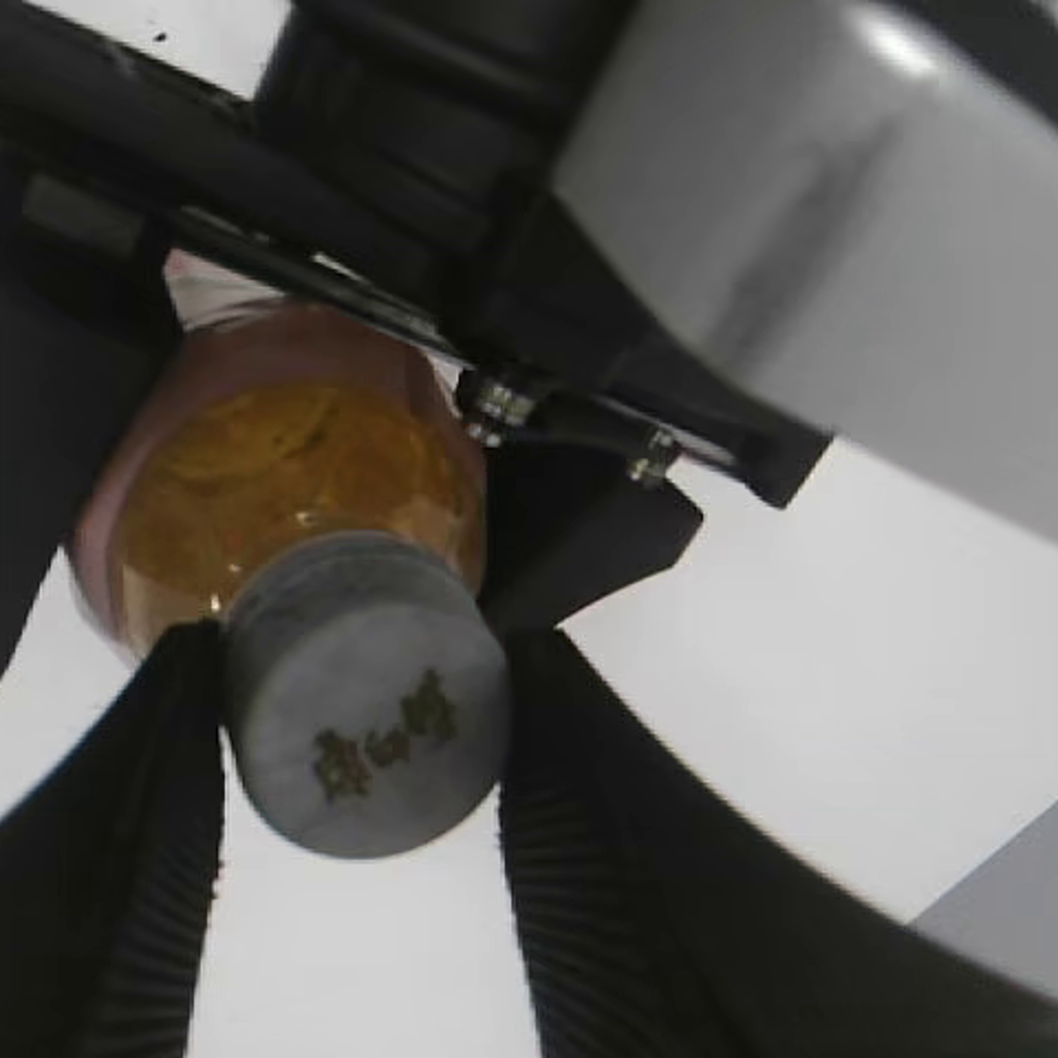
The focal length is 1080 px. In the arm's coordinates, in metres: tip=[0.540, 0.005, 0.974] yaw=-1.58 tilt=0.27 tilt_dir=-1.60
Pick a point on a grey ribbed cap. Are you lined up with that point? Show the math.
Grey ribbed cap: at (364, 719)
Going straight down, the gripper lands at: (369, 715)
Error right in the picture ≈ -0.005 m
Error up in the picture ≈ 0.011 m
Picture right, in the arm's axes = (cos(yaw), sin(yaw)) = (cos(-1.58), sin(-1.58)) = (-0.009, -1.000)
Picture up, in the arm's axes = (-sin(yaw), cos(yaw)) = (1.000, -0.009)
Move = error right · picture right + error up · picture up = -0.005 · (-0.009, -1.000) + 0.011 · (1.000, -0.009) = (0.011, 0.005) m
New position = tip + move = (0.540, 0.005) + (0.011, 0.005) = (0.551, 0.010) m
Length of the move = √(0.011² + 0.005²) = 0.012 m
Lined up (within 0.02 m)? 0.012 < 0.02, so yes
